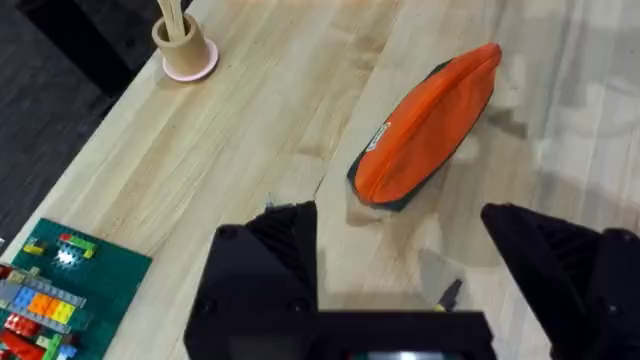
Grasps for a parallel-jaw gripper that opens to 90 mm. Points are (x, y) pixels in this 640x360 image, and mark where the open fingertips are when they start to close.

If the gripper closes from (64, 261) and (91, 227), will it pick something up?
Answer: Yes

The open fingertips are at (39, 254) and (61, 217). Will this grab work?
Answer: No

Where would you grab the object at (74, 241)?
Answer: [[70, 260], [88, 231]]

